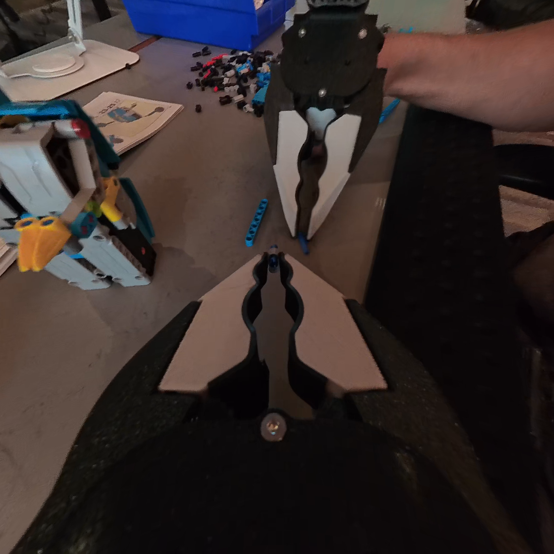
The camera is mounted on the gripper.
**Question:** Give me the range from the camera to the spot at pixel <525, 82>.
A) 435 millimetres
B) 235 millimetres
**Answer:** B) 235 millimetres

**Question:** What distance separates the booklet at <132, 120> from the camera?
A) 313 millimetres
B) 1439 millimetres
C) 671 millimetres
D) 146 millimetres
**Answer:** A) 313 millimetres

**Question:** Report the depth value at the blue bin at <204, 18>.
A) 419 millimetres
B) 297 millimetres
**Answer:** A) 419 millimetres

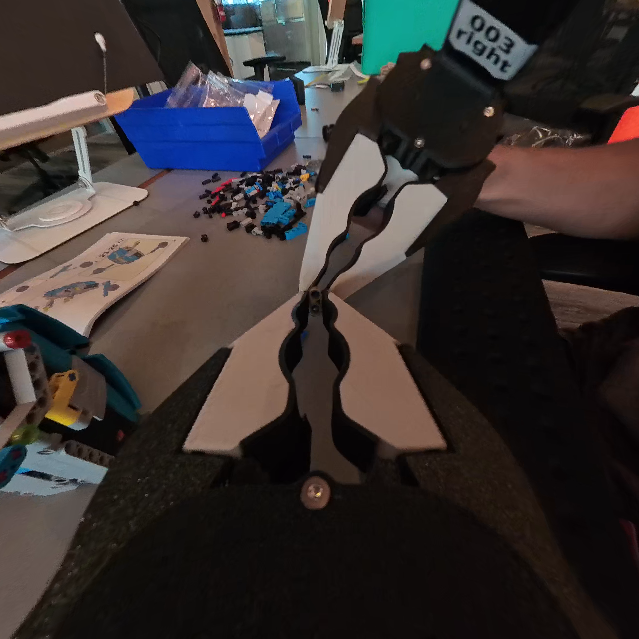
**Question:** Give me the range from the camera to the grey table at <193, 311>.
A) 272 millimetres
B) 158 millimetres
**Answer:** A) 272 millimetres

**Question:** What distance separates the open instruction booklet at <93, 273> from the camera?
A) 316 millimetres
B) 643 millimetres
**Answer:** A) 316 millimetres

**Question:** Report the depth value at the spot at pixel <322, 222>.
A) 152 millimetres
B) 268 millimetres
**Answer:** A) 152 millimetres

